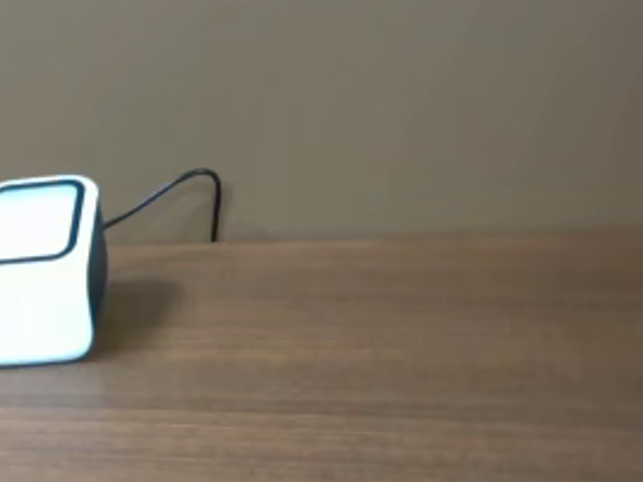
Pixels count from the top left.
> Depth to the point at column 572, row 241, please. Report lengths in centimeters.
60.4cm.
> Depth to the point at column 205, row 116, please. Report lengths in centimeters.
59.5cm.
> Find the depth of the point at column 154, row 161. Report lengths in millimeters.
613mm.
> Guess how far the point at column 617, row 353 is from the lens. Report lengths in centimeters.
46.7cm.
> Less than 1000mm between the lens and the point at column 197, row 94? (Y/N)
Y.
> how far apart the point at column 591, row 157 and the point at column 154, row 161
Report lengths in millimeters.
326mm.
